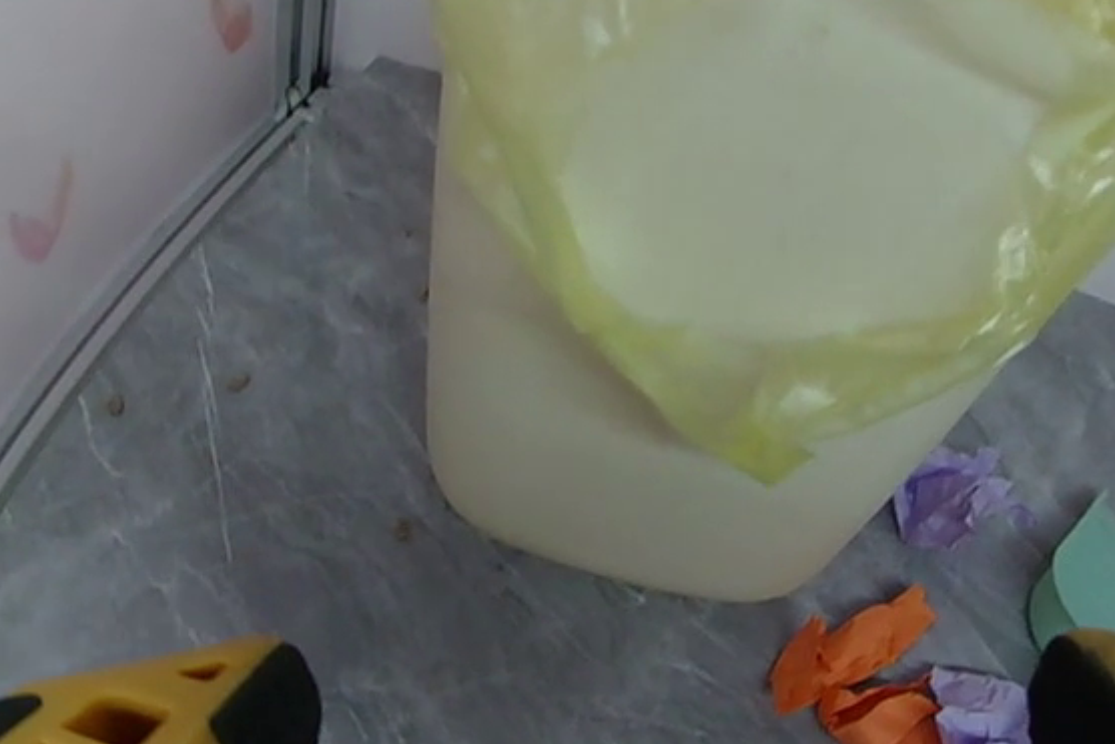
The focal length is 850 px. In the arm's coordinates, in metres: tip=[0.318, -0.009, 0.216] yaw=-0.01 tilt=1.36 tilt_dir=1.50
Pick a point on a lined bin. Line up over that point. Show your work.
Lined bin: pixel (704, 251)
Spot straight below the gripper: below the image
Offset right in the image ≈ 0.011 m
Offset up in the image ≈ 0.114 m
Image right, in the arm's axes = (cos(yaw), sin(yaw)) = (cos(-0.01), sin(-0.01)) = (1.000, -0.010)
Image up, in the arm's axes = (-sin(yaw), cos(yaw)) = (0.010, 1.000)
Move = offset right · image right + offset up · image up = 0.011 · (1.000, -0.010) + 0.114 · (0.010, 1.000) = (0.012, 0.114) m
Target = tip + move = (0.318, -0.009) + (0.012, 0.114) = (0.330, 0.105) m
Length of the move = √(0.012² + 0.114²) = 0.115 m
Lined up before the move (within 0.02 m)? 0.115 ≥ 0.02, so no
